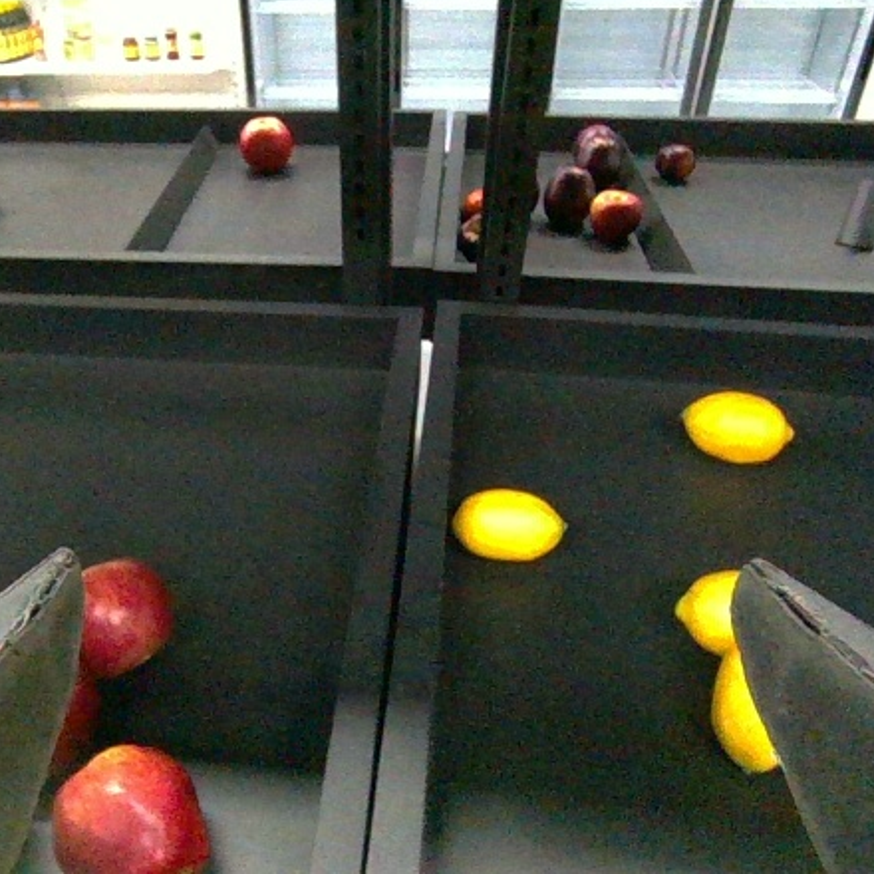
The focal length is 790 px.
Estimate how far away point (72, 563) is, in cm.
9.6
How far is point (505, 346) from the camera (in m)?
0.87
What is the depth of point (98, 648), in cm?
52.0
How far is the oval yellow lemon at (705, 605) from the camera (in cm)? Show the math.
True size ≈ 5.4 cm
Edges: (703, 647), (708, 574)
Size in pixels = √((708 − 703)² + (647 − 574)²) = 73 px
Distance = focal length × true size / size in pixels = 790 × 5.4 / 73 = 58.4 cm
